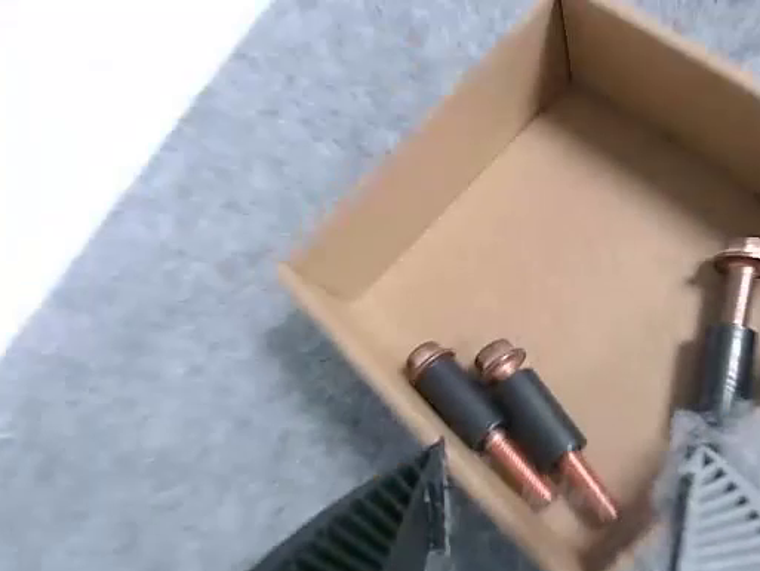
How much length does the dark metal sleeve at (542, 426) have, in metres?
Answer:
0.03 m.
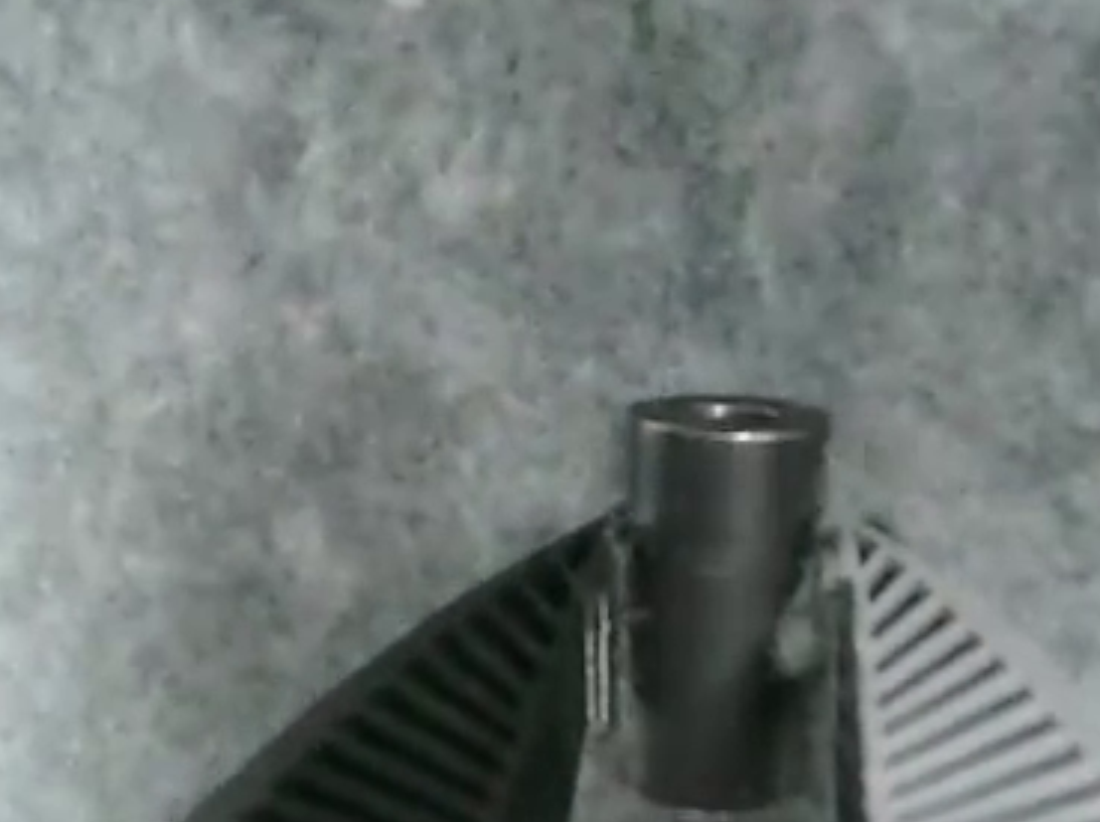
How much length does the dark steel sleeve at (719, 466) have, in metres?
Answer:
0.04 m.
